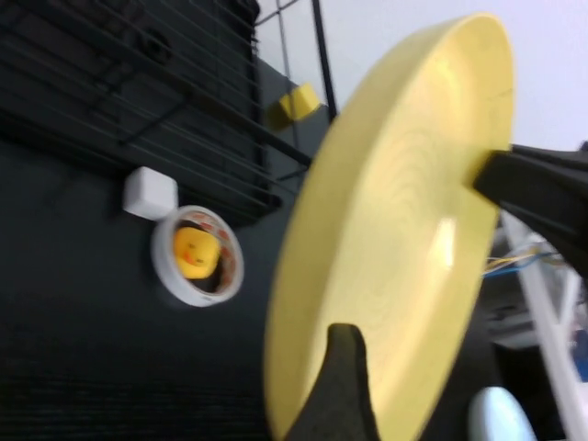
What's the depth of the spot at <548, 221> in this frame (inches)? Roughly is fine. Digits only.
11
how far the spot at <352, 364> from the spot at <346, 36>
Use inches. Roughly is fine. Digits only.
26
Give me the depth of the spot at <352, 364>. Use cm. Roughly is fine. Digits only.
9
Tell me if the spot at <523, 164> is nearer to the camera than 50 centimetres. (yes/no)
Yes.
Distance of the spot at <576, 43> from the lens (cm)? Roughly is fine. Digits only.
72
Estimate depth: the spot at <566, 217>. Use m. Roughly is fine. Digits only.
0.27
